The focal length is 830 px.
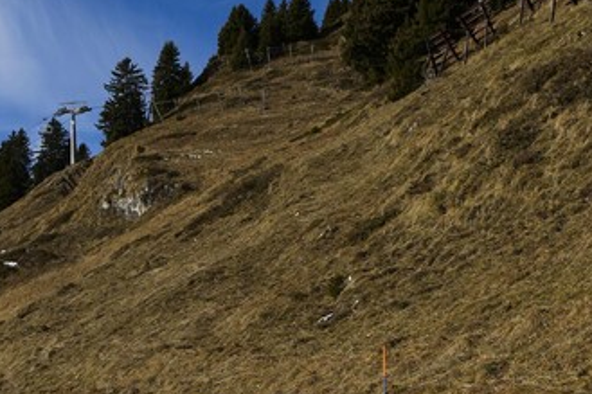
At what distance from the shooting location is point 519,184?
76.8 feet

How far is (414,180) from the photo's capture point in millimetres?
27606

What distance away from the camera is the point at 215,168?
60146 mm

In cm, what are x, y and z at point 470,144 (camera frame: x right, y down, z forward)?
(533, -159, 2714)

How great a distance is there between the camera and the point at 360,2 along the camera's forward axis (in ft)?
220

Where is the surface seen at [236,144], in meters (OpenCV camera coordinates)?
(-4.93, -4.20, 67.62)

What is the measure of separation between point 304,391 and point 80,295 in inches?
906

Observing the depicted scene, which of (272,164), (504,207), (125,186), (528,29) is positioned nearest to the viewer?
(504,207)

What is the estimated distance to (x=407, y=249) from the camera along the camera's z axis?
23798 millimetres

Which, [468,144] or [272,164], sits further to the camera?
[272,164]

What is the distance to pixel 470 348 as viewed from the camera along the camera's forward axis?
16222mm

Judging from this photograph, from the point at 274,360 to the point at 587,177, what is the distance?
9042mm

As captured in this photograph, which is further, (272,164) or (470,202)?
(272,164)

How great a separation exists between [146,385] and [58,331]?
12.5 m

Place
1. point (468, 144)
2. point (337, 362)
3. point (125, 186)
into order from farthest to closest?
point (125, 186) > point (468, 144) > point (337, 362)

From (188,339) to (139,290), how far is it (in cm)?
953

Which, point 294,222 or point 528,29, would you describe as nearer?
point 294,222

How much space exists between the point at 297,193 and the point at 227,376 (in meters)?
16.6

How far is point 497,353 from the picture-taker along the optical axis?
15522mm

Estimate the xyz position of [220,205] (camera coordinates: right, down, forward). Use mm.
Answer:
(-3777, 457, 40889)

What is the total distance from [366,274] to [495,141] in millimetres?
6136

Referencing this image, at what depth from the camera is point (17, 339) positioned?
3463 centimetres

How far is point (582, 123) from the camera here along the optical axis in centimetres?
2436
